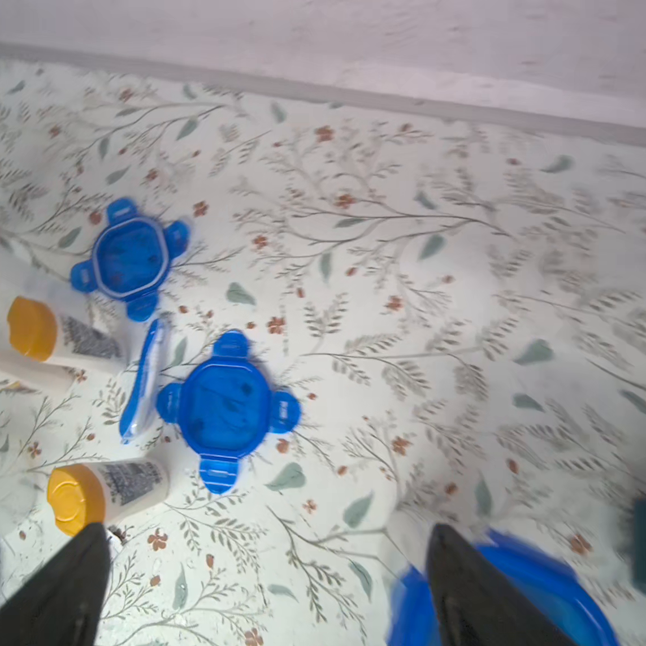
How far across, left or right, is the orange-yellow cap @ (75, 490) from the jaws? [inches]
Left by 4.6 in.

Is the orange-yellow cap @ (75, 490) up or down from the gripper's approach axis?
Down.

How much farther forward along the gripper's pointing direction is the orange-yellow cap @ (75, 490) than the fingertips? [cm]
Roughly 9.9 cm.

